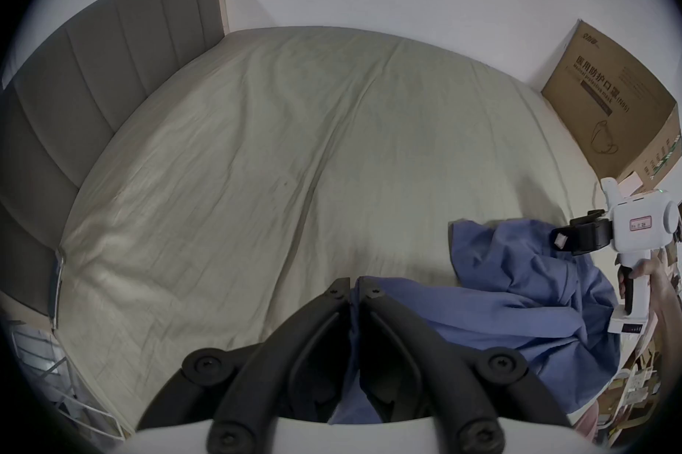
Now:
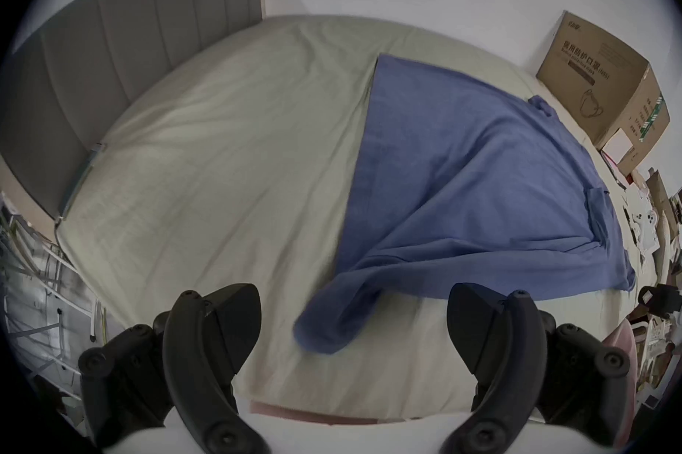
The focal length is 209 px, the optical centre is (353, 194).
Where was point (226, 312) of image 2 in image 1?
on the gripper
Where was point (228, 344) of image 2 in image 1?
on the gripper
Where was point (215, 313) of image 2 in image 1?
on the gripper
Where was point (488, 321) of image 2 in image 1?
on the gripper
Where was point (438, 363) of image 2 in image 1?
out of view
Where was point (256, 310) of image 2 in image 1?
on the gripper
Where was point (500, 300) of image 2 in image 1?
on the gripper
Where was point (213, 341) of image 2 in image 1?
on the gripper
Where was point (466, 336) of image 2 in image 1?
on the gripper
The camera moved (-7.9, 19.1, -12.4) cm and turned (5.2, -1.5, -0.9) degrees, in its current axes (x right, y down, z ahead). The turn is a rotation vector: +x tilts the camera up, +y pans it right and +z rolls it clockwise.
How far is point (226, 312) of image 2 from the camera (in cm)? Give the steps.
Same point in image 1: it moves with the camera, so can't triangulate
Depth by eye ~ 6.3 cm
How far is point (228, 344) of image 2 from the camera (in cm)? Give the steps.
Same point in image 1: it moves with the camera, so can't triangulate
Depth by eye ~ 5.7 cm
